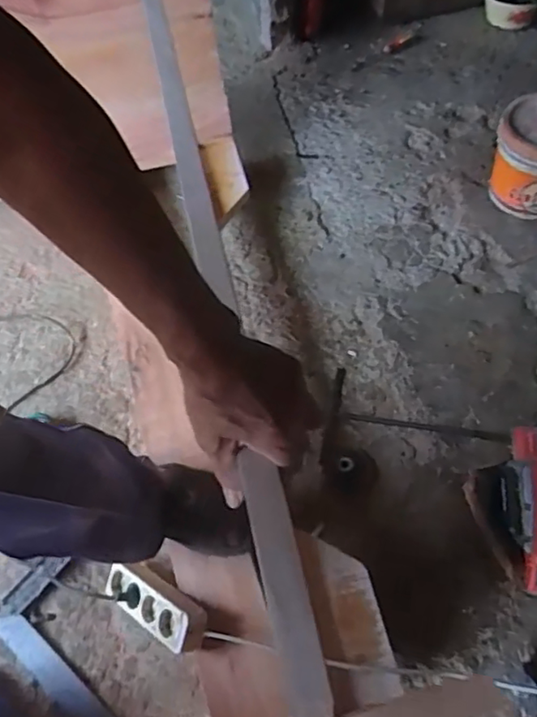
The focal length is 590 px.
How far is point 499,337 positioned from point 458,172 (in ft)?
1.629

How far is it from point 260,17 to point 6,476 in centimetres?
160.1

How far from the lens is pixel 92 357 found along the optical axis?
1.235m

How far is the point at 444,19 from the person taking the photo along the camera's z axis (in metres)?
1.668

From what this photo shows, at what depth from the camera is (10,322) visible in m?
1.283

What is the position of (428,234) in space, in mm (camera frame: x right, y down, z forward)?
(364, -283, 1326)

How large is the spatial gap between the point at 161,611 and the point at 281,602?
54.8 cm

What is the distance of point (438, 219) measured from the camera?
4.421 feet

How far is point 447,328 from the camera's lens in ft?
3.853

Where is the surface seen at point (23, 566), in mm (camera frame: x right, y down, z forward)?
(-406, 344, 1022)

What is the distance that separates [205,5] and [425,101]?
691 mm

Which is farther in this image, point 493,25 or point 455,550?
point 493,25

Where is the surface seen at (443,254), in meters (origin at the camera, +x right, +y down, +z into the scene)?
(0.387, -0.231, 1.293)

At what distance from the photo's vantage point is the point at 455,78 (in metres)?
1.578

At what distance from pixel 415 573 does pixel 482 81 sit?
49.87 inches

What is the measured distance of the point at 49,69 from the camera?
325 millimetres

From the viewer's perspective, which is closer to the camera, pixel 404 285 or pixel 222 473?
pixel 222 473

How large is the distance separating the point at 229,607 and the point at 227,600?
0.011 metres

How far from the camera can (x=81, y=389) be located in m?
1.201

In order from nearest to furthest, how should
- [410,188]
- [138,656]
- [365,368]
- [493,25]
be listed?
[138,656]
[365,368]
[410,188]
[493,25]

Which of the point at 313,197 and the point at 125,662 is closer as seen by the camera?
the point at 125,662

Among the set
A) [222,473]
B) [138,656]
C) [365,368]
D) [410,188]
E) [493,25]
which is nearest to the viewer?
[222,473]

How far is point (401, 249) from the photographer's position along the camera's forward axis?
4.309 feet
